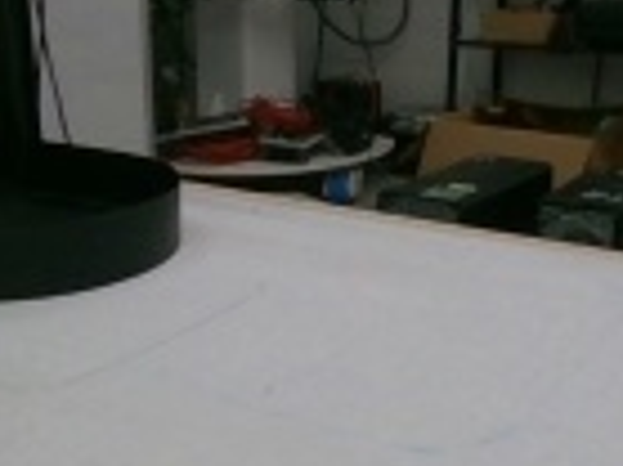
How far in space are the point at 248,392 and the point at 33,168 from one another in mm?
283

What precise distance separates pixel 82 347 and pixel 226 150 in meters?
1.853

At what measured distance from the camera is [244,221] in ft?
1.627

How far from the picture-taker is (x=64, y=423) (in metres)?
0.285

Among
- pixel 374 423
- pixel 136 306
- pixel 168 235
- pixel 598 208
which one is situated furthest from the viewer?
pixel 598 208

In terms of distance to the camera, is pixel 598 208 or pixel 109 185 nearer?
pixel 109 185

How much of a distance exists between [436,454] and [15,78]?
35.6 cm

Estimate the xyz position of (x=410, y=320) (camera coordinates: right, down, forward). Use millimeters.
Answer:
(36, 33, 367)

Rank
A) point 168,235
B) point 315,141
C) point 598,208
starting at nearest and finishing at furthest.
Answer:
point 168,235 → point 598,208 → point 315,141

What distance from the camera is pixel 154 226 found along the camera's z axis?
41.8 centimetres

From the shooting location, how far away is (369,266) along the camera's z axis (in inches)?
16.85

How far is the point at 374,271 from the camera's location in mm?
419

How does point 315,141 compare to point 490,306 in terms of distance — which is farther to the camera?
point 315,141

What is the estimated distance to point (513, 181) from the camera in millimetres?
724

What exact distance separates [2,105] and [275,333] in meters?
0.260

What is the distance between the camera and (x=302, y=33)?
3035mm

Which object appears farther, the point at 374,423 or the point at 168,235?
the point at 168,235

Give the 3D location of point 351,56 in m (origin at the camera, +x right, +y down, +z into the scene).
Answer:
(0.115, -0.534, 3.073)

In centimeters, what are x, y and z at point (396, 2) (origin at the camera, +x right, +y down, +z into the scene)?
(24.1, -67.1, 298.2)

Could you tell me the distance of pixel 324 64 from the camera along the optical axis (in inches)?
121.91

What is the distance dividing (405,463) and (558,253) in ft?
0.678

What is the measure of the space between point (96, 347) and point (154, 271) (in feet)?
0.271

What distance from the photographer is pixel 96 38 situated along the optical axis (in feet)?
5.935
